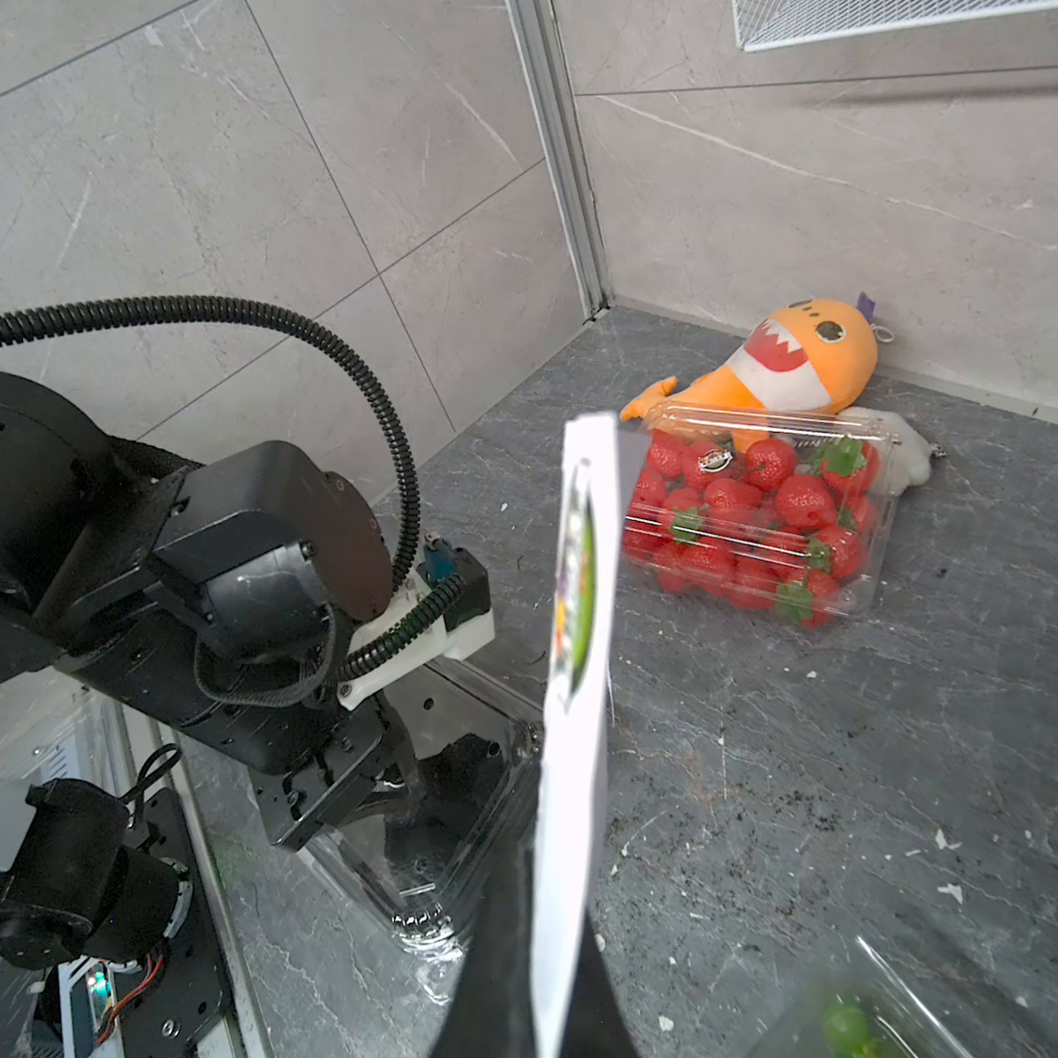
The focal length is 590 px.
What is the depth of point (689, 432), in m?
0.509
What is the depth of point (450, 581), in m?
0.256
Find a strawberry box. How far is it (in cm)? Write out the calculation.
Location: (764, 494)
Opposite edges: (749, 611), (775, 412)
Apparent size = √((775 − 749)² + (611 − 412)²) = 201 px
True size ≈ 16.6 cm
Depth = focal length × true size ÷ apparent size = 590 × 16.6 ÷ 201 = 48.7 cm
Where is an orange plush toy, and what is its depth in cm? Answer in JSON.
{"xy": [800, 365], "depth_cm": 49.8}
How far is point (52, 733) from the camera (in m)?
0.616
